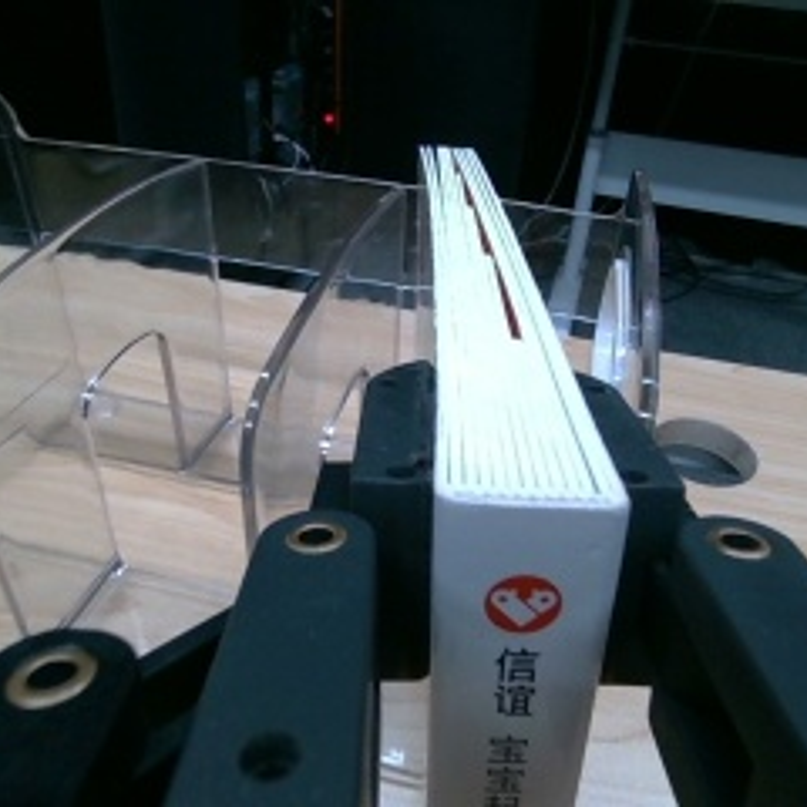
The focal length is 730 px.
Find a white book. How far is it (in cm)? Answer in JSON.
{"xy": [529, 492], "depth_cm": 7.1}
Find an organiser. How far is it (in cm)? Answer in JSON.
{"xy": [58, 334], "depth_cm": 21.3}
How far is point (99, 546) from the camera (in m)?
0.25
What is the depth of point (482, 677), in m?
0.08
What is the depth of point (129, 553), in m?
0.28
